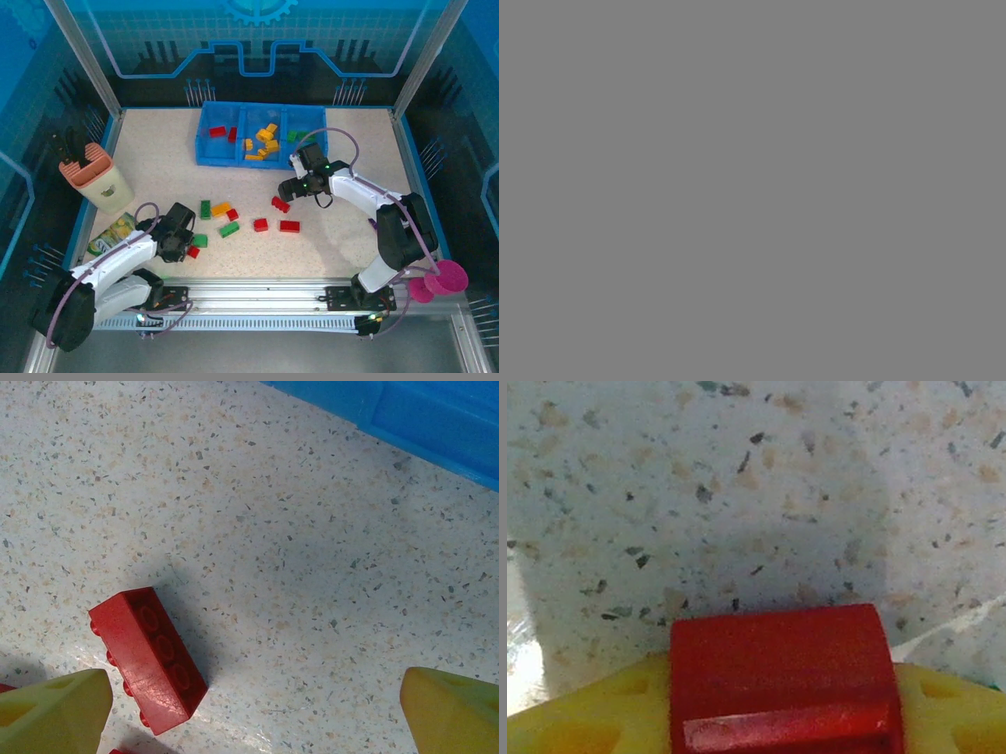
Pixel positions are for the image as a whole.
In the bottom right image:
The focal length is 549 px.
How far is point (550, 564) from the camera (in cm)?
7.8
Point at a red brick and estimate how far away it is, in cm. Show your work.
Pixel: (783, 681)
Edges: (670, 716), (901, 716)
Size in pixels = 901 - 670 = 231 px
True size ≈ 3.2 cm
Depth = focal length × true size / size in pixels = 549 × 3.2 / 231 = 7.6 cm
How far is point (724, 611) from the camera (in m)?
0.088
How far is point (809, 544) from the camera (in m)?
0.086
